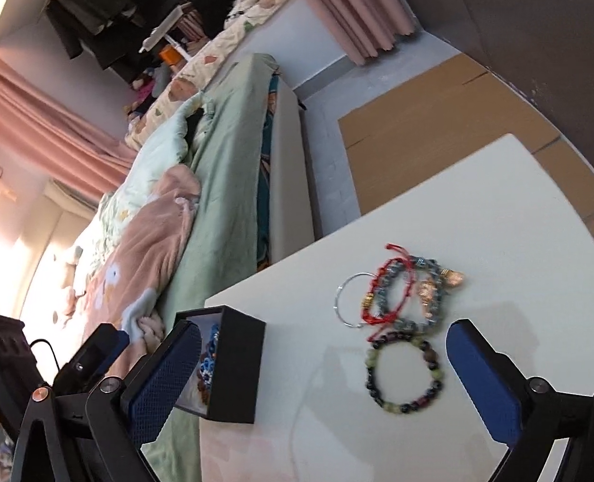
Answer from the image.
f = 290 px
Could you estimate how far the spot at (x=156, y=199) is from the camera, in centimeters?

63.4 centimeters.

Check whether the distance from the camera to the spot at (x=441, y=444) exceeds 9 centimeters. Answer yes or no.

Yes.

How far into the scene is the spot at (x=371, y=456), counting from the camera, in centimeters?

17.4 centimeters.

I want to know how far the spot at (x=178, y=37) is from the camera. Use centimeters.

177.6 centimeters.

